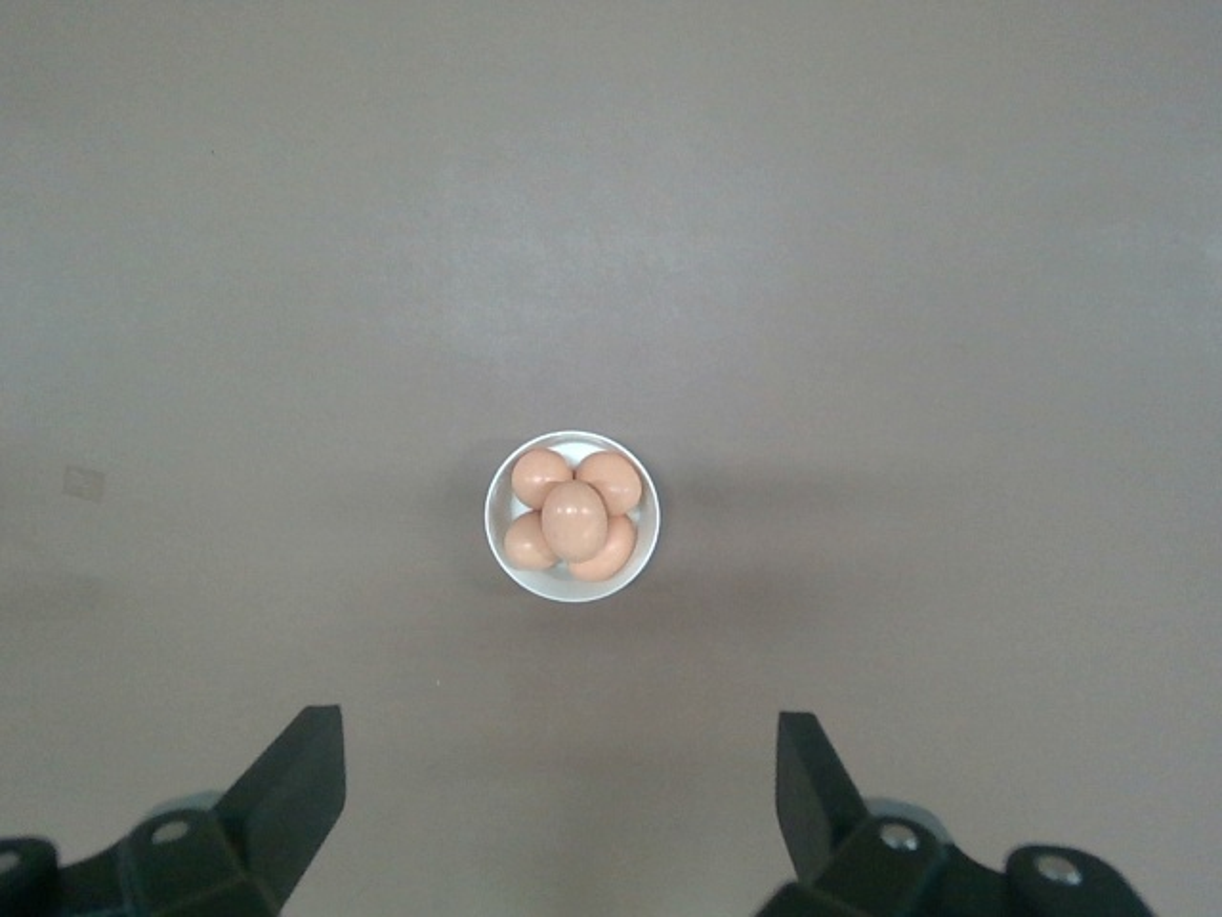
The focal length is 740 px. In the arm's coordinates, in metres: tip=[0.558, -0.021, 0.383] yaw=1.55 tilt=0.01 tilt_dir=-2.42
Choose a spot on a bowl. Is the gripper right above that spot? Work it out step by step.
Bowl: at (575, 518)
Where the gripper would land: (597, 498)
Offset right in the picture ≈ -0.015 m
Offset up in the picture ≈ -0.011 m
Picture right, in the arm's axes = (cos(yaw), sin(yaw)) = (cos(1.55), sin(1.55)) = (0.021, 1.000)
Picture up, in the arm's axes = (-sin(yaw), cos(yaw)) = (-1.000, 0.021)
Move = offset right × picture right + offset up × picture up = -0.015 × (0.021, 1.000) + (-0.011) × (-1.000, 0.021) = (0.011, -0.015) m
Goal = tip + move = (0.558, -0.021) + (0.011, -0.015) = (0.569, -0.036) m
Length of the move = √(0.011² + (-0.015)²) = 0.019 m
Lined up (within 0.02 m)? 0.019 < 0.02, so yes
